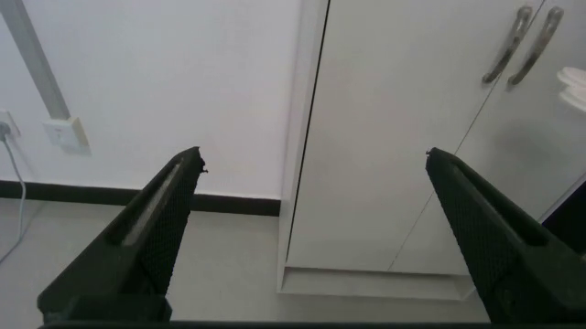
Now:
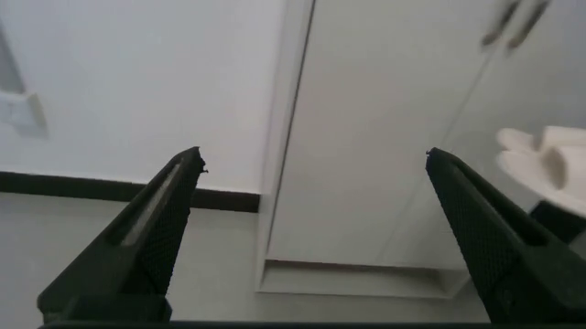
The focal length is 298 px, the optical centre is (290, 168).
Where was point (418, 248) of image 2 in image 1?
[430, 255]
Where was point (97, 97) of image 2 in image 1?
[131, 120]
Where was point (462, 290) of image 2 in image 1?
[474, 291]
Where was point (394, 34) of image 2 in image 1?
[397, 78]
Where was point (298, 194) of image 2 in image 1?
[314, 213]
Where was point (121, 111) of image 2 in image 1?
[152, 131]
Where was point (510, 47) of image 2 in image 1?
[512, 82]
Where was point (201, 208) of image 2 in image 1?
[227, 213]
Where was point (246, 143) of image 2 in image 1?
[266, 155]
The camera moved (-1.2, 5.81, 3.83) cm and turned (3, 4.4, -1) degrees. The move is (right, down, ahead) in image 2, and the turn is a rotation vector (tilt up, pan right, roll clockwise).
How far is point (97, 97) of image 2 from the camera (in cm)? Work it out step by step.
Match in image 1: (131, 120)
Lens distortion: small
Corrected for the turn = (131, 120) rotated by (-3, -4.4, 1) degrees = (102, 131)
Shift in y = 131 − 97 = 34 px
Pixels from centre = 131 − 168 = -37 px
Depth = (focal length × move down − pixels from centre × move ahead) / shift = (298 × 5.81 − (-37) × 3.83) / 34 = (1731.38 − (-141.71)) / 34 = 1873.09 / 34 = 55.1 cm
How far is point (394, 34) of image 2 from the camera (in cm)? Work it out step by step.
Match in image 1: (397, 78)
Lens distortion: small
Corrected for the turn = (397, 78) rotated by (-3, -4.4, 1) degrees = (372, 98)
Shift in y = 98 − 34 = 64 px
Pixels from centre = 98 − 168 = -70 px
Depth = (focal length × move down − pixels from centre × move ahead) / shift = (298 × 5.81 − (-70) × 3.83) / 64 = (1731.38 − (-268.1)) / 64 = 1999.48 / 64 = 31.2 cm
